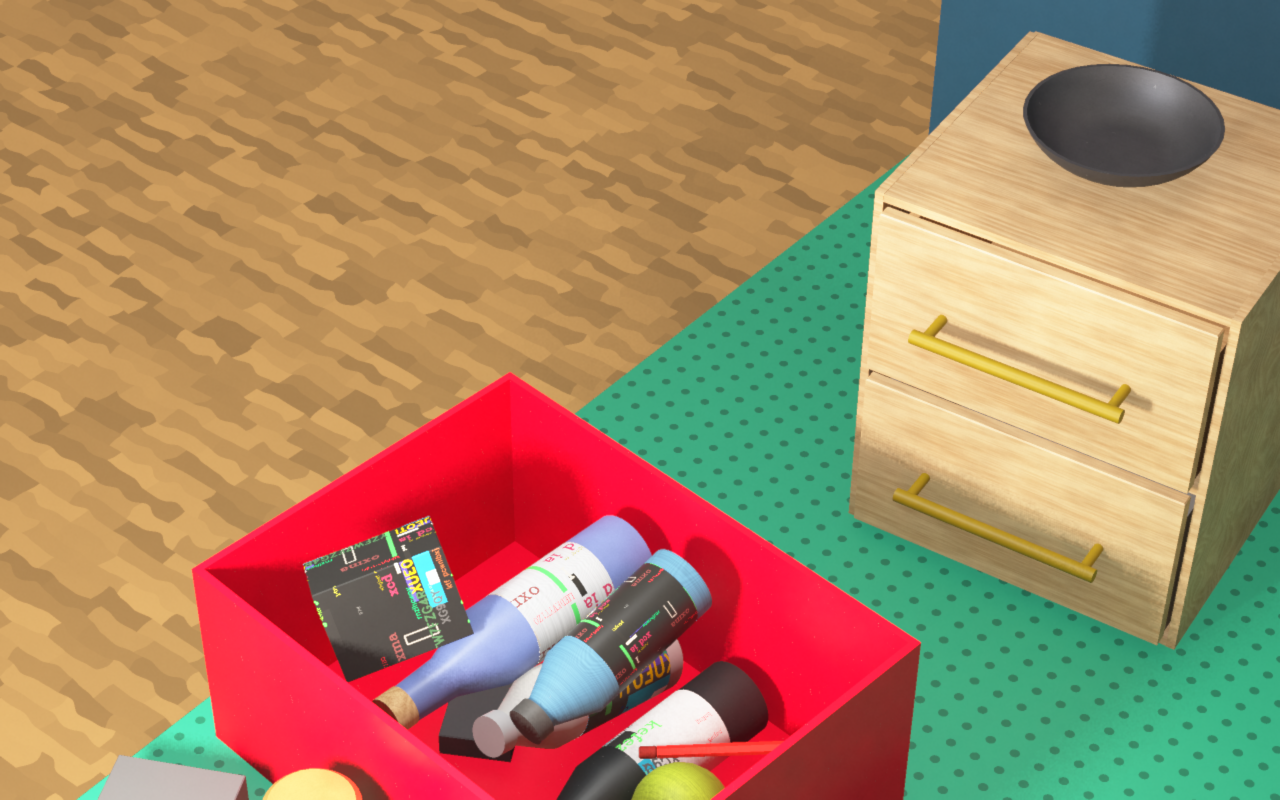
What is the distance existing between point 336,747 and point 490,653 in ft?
0.40

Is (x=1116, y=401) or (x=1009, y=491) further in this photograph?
(x=1009, y=491)

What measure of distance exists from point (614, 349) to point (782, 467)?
1099mm

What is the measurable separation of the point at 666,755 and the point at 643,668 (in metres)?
0.06

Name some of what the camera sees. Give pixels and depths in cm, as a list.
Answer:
- bottle [613, 644]: 173.9 cm
- bowl [1123, 124]: 190.4 cm

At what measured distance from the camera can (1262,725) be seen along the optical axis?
1.88 metres

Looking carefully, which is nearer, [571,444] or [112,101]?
[571,444]

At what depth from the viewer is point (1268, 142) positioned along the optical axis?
6.215 ft

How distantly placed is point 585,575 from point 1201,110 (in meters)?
0.57

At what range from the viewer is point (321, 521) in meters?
1.82

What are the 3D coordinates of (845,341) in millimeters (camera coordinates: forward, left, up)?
(2215, -179, 51)

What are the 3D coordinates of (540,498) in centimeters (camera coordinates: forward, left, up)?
(195.7, 7.6, -7.6)

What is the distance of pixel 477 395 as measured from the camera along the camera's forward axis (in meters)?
1.89

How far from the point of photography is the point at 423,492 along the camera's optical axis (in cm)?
189.5

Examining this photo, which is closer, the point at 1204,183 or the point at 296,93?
the point at 1204,183

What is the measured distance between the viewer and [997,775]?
1837 mm

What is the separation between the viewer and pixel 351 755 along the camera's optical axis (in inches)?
67.10

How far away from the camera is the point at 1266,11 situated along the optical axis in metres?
2.15
